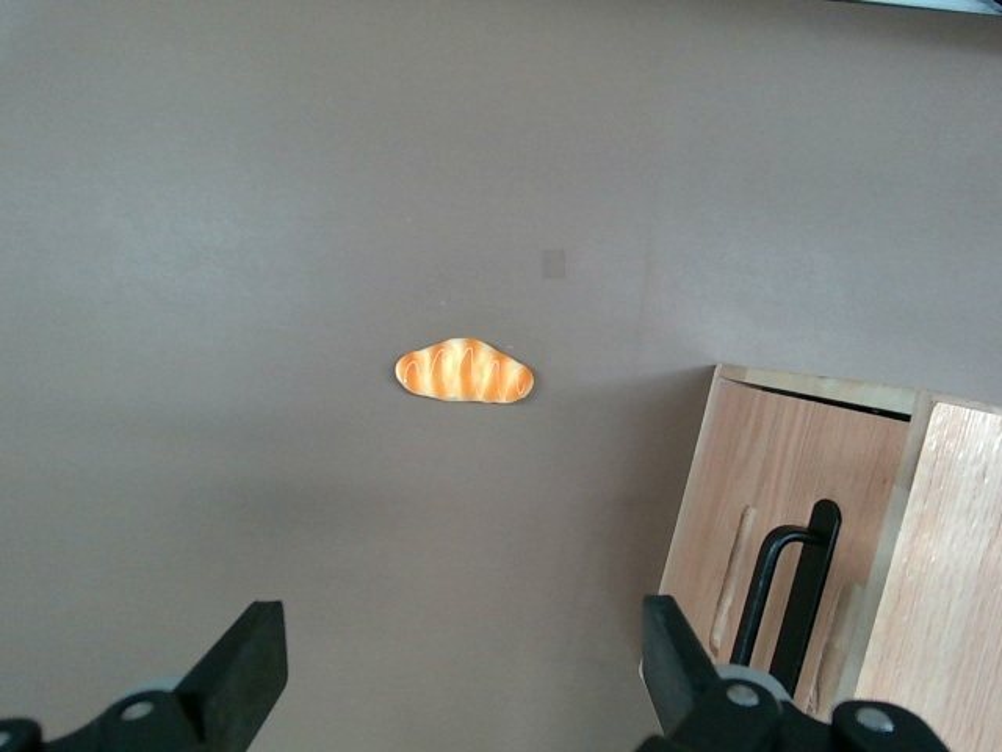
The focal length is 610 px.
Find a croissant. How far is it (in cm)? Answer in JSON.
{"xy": [464, 375], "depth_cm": 58.6}
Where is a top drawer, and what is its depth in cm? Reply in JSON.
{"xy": [814, 470], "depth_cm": 39.3}
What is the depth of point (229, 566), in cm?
63.8
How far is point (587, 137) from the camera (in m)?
0.603
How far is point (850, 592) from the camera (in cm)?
33.1
